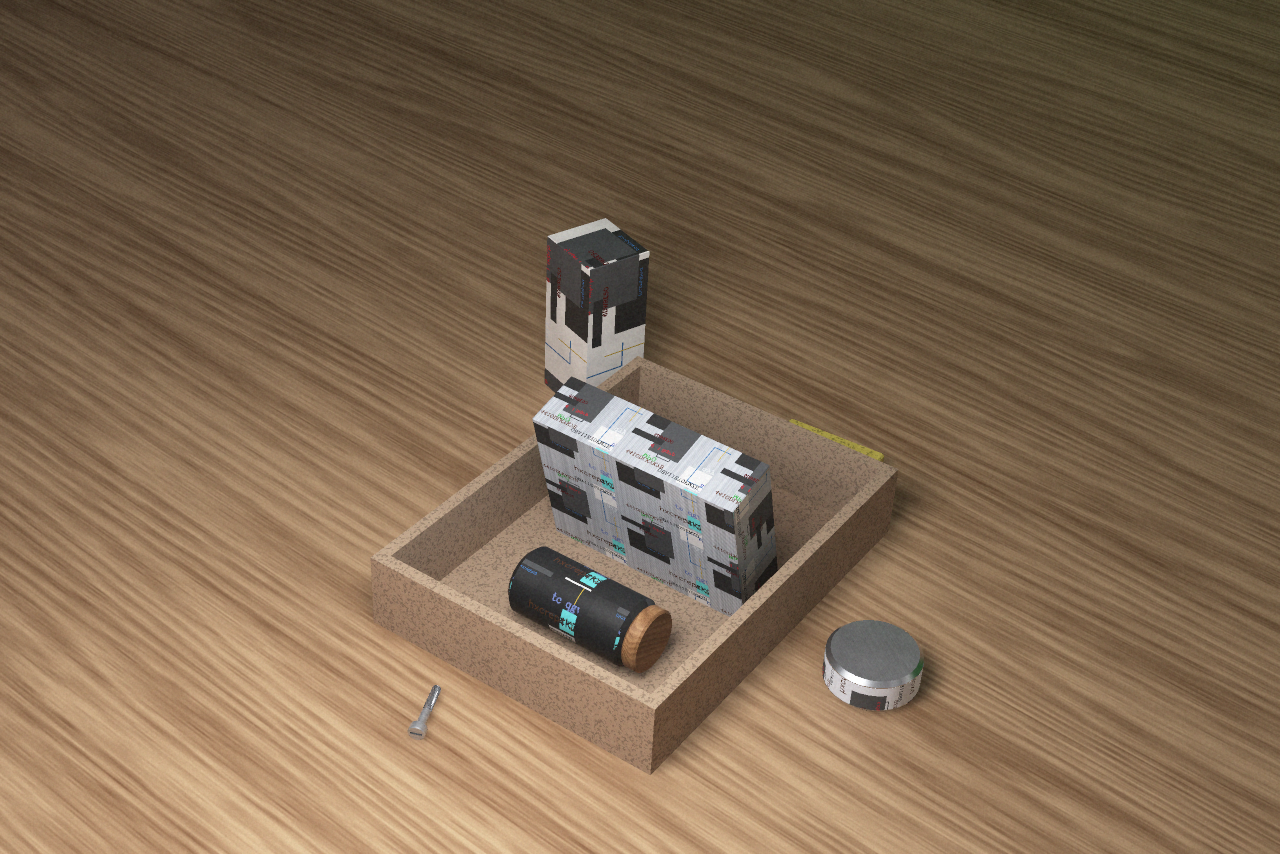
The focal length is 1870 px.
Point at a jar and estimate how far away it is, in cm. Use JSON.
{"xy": [589, 609], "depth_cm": 159.7}
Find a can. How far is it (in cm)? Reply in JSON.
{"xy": [872, 665], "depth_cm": 159.2}
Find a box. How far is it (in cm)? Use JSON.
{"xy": [593, 303], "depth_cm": 183.8}
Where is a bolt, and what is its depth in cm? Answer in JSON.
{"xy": [419, 725], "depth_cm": 153.8}
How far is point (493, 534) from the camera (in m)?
1.75
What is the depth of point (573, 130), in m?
2.43
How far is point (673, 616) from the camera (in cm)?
167.8
